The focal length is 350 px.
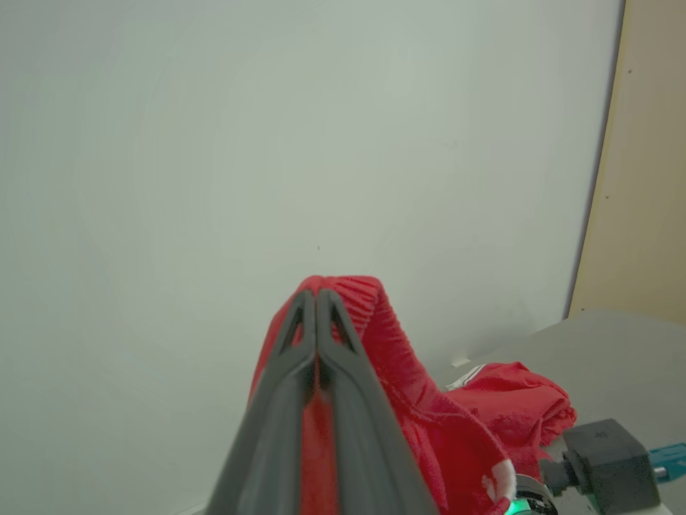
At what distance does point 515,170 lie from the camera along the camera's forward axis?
1184 millimetres

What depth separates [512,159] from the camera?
45.63 inches

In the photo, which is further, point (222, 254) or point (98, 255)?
point (222, 254)

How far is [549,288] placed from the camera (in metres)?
1.540

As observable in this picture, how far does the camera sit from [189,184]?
56.9 cm

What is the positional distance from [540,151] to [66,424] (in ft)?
4.921

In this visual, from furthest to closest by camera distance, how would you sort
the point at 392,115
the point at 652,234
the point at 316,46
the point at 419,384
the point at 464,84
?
the point at 652,234
the point at 464,84
the point at 392,115
the point at 316,46
the point at 419,384

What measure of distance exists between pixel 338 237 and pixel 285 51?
0.377 m

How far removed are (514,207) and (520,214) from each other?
2.18 inches

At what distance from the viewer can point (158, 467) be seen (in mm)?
605

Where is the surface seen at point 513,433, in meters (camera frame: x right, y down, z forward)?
(0.242, 0.250, 0.500)

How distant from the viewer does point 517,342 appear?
885 mm

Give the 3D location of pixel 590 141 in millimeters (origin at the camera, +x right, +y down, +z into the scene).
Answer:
(993, -464, 1487)

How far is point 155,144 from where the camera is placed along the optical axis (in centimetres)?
52.6

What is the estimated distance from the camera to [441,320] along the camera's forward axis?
1.094 metres

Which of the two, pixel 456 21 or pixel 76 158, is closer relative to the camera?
pixel 76 158

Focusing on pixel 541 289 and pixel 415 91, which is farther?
pixel 541 289

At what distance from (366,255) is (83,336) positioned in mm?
599

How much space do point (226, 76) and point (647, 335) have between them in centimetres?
110.2

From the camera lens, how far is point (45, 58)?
0.422m

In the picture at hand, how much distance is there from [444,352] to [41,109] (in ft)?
3.754

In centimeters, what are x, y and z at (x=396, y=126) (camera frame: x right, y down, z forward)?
(12.3, -30.2, 83.5)

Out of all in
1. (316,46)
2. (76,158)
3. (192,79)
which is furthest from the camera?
(316,46)
